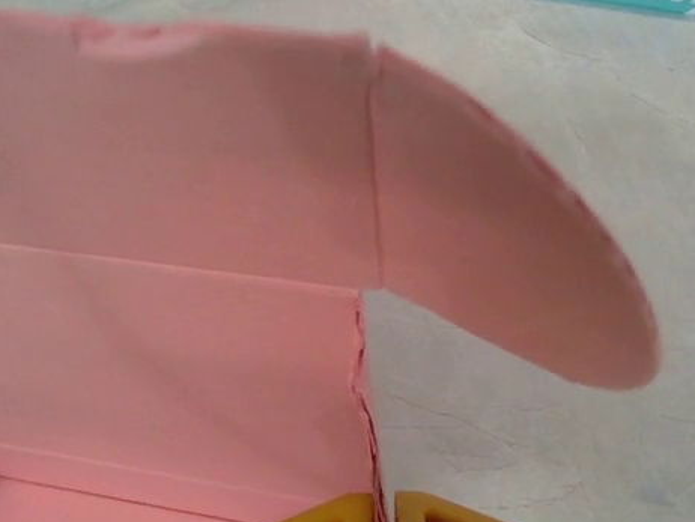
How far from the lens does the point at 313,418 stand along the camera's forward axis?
0.126 m

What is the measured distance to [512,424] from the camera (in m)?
0.217

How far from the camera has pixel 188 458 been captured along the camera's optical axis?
0.522ft

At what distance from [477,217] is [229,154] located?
1.23 inches

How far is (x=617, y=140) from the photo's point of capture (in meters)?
0.281

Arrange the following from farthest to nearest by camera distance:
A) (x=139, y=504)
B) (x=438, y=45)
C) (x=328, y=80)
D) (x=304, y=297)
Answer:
(x=438, y=45)
(x=139, y=504)
(x=304, y=297)
(x=328, y=80)

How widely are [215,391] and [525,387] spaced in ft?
0.456

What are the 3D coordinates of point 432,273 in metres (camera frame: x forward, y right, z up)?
(0.080, 0.012, -0.002)

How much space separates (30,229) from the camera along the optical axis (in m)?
0.098

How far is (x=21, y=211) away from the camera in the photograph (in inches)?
3.72

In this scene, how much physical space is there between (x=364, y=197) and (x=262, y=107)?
0.052 feet

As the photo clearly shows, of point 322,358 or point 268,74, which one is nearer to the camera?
point 268,74

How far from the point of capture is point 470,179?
6.7 cm

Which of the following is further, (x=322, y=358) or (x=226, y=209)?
(x=322, y=358)

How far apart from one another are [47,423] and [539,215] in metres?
0.148

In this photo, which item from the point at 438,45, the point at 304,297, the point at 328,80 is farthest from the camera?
the point at 438,45

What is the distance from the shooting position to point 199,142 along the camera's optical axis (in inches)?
2.94

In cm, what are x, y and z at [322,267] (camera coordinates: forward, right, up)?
(8.6, -0.4, -0.1)

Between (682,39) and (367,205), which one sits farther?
(682,39)

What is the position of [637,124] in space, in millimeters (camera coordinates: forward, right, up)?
(285, 141, 67)

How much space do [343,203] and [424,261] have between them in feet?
0.044

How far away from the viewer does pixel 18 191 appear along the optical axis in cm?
9.1
